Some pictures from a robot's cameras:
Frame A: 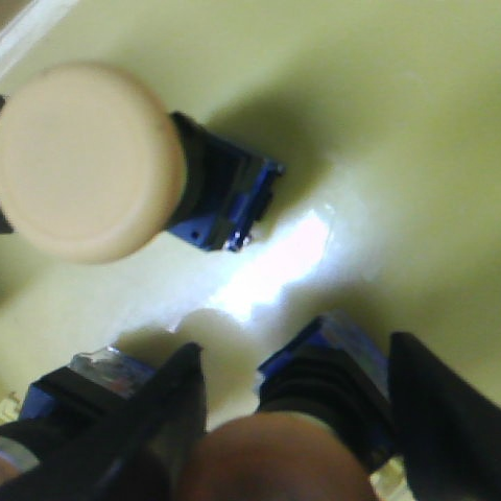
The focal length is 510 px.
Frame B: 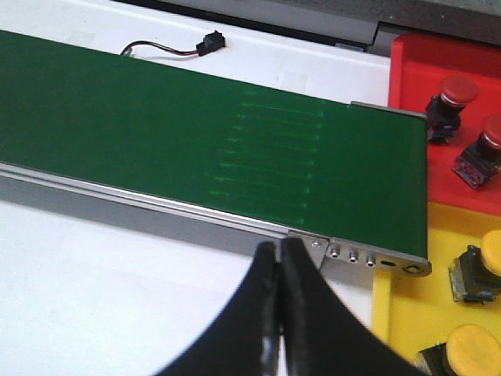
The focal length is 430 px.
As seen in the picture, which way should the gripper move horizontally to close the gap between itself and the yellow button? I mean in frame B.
right
